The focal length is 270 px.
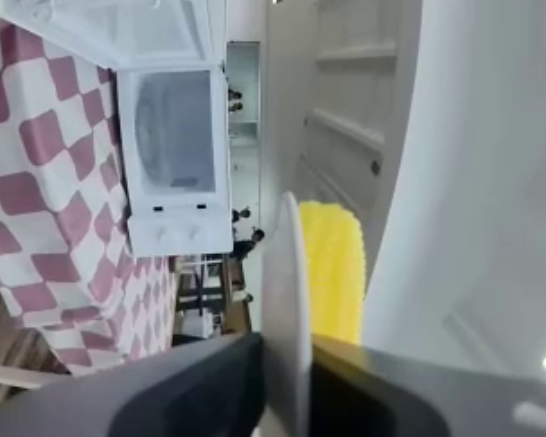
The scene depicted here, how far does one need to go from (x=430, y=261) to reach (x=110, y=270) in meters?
2.487

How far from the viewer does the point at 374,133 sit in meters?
3.668

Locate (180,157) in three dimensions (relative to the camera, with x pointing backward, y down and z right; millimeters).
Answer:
(-593, -141, -214)

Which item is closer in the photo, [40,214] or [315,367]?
[315,367]

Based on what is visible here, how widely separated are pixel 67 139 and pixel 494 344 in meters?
3.431

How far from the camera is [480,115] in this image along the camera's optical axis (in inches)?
62.06

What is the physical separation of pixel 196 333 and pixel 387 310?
1780 millimetres

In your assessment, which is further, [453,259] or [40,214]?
[453,259]

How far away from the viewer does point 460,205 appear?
6.456 ft

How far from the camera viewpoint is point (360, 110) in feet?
12.785

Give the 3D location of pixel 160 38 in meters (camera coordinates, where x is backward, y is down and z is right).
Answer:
(-0.344, -0.276, -0.172)

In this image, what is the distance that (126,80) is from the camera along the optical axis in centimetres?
48.8

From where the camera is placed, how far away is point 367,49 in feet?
10.725

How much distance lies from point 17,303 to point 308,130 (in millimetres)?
5516

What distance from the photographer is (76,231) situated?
14.81 inches

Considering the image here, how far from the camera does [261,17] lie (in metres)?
4.033
